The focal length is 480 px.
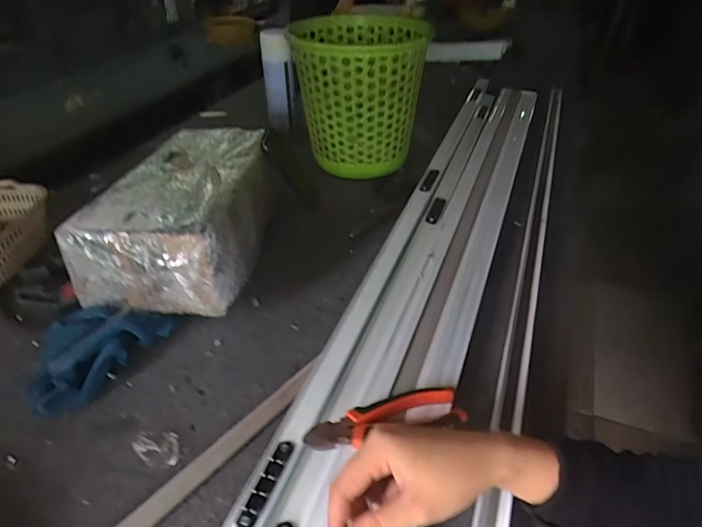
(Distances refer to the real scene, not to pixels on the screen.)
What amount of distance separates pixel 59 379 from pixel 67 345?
0.040m

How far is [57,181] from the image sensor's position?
158.1 centimetres

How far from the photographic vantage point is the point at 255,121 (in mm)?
1162

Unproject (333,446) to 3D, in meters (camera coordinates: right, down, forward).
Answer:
(-0.015, 0.162, 0.430)

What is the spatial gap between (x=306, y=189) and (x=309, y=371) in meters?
0.385

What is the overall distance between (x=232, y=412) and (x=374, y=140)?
528 millimetres

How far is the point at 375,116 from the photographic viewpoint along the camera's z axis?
817 millimetres

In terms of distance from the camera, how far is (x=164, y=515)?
0.413 m

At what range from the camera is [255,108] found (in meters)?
1.162

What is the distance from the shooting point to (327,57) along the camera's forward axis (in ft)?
2.527

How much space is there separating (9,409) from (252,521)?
296mm

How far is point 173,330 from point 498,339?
40.9 cm

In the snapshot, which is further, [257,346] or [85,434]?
[257,346]

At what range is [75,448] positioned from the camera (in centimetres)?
46.7

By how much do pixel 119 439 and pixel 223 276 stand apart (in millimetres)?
194

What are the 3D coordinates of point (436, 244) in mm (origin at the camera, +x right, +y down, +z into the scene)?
(123, -27, 697)

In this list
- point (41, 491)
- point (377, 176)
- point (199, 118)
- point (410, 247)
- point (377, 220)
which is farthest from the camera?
point (199, 118)

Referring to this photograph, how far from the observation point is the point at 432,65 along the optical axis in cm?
139.9

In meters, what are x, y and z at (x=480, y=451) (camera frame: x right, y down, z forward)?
(0.092, 0.134, 0.344)

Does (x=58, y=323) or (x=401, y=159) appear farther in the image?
(x=401, y=159)

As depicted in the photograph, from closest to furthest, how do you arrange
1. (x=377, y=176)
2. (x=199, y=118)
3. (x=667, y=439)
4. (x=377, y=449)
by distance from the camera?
(x=377, y=449) → (x=377, y=176) → (x=199, y=118) → (x=667, y=439)

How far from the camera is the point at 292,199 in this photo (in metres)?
0.772

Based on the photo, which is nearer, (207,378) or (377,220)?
(207,378)
